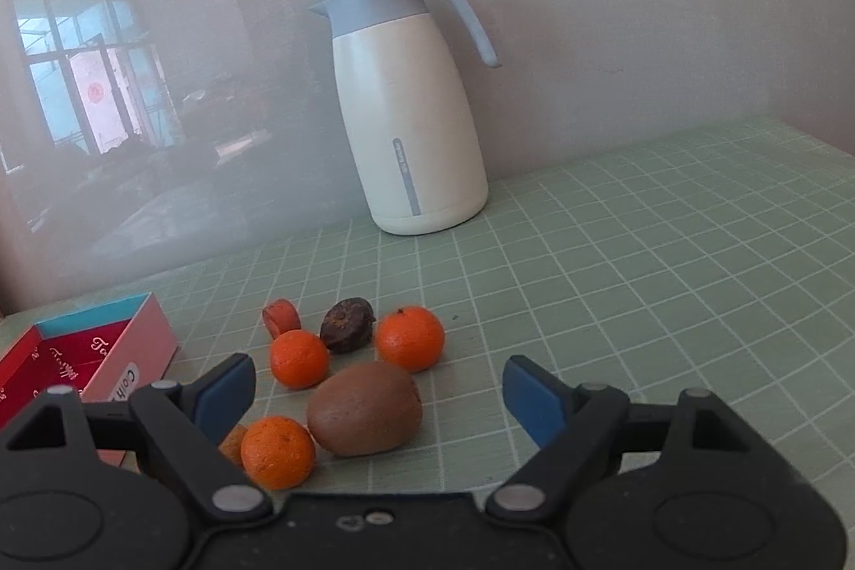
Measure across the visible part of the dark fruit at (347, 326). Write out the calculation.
True size ≈ 3.5 cm
Edge pixels: (336, 303), (358, 347)
Size in the image = √((358 - 336)² + (347 - 303)²) = 49 px
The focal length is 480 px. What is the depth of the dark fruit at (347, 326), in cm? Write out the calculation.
Distance from the camera = focal length · true size / size in the image = 480 · 3.5 / 49 = 34.3 cm
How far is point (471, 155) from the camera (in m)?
0.455
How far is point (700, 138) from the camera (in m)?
0.485
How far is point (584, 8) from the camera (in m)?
0.473
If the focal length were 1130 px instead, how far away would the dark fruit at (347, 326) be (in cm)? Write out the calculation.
Distance from the camera = focal length · true size / size in the image = 1130 · 3.5 / 49 = 80.7 cm
